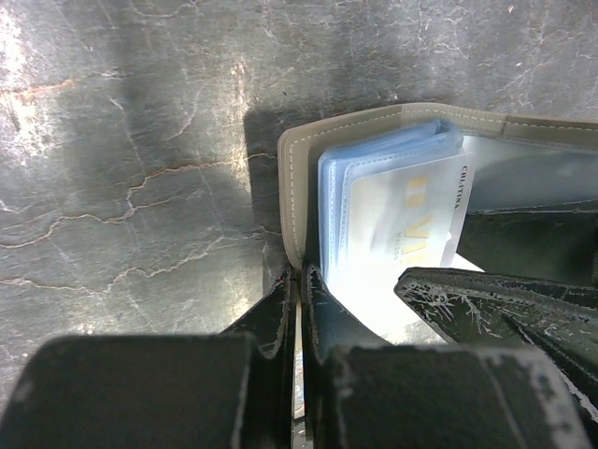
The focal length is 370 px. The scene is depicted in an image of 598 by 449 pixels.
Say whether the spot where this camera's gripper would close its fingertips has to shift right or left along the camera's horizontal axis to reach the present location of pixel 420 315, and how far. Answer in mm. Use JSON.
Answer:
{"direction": "right", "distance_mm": 44}

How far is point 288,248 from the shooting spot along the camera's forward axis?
0.449 feet

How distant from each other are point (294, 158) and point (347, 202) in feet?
0.077

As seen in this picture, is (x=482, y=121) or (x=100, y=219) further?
(x=482, y=121)

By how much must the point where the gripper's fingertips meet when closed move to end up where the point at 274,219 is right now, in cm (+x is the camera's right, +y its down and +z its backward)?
(-1.0, -2.2, 0.2)

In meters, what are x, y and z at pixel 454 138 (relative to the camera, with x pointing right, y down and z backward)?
(0.056, -0.032, -0.136)

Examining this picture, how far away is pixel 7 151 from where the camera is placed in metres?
0.100

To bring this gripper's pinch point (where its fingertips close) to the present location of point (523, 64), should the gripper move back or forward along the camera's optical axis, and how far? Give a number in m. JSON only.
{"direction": "forward", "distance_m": 0.020}

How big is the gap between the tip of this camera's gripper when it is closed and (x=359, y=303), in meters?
0.029

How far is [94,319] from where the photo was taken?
13.3 cm

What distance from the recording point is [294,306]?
10.7 centimetres

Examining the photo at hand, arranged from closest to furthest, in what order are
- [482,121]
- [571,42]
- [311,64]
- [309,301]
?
[309,301]
[311,64]
[482,121]
[571,42]

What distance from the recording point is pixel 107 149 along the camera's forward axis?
11.0 cm

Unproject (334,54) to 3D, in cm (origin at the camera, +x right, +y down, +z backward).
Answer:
(1.0, -6.0, -12.8)

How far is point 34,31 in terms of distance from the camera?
0.092 metres

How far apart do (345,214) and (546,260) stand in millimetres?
80

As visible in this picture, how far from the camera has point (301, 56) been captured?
4.85 inches

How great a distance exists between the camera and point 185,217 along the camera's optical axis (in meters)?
0.131

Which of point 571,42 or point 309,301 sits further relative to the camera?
point 571,42

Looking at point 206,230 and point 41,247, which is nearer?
point 41,247

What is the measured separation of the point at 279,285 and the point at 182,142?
0.056 m

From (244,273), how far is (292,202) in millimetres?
42

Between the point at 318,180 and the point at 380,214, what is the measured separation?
0.027 meters

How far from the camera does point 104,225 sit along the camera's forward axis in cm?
12.0

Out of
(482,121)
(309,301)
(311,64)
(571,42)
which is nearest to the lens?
(309,301)

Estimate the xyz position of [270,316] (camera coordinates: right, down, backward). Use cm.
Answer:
(-0.9, 2.3, -9.2)

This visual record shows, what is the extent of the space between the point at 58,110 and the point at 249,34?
0.060m
